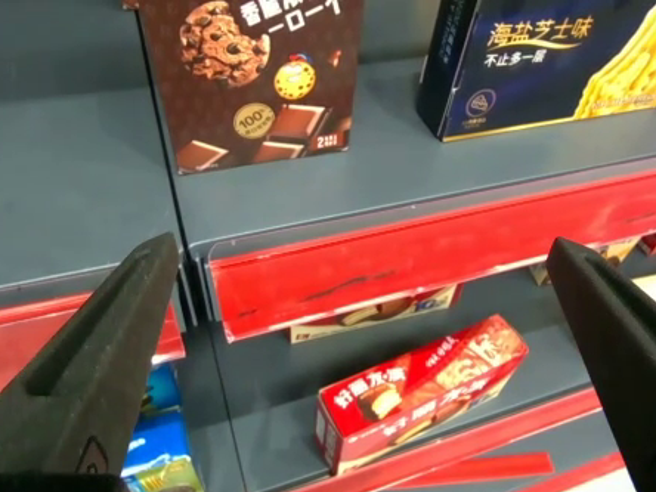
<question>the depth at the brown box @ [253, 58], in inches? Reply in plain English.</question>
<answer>From the lens, the brown box @ [253, 58] is about 7.4 inches away.</answer>
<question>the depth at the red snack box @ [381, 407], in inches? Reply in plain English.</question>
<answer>From the lens, the red snack box @ [381, 407] is about 18.2 inches away.</answer>
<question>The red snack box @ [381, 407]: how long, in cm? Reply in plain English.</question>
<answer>Lengthwise, the red snack box @ [381, 407] comes in at around 24.1 centimetres.</answer>
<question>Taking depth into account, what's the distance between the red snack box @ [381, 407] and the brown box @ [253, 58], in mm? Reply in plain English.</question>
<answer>The actual distance between the red snack box @ [381, 407] and the brown box @ [253, 58] is close to 359 millimetres.</answer>
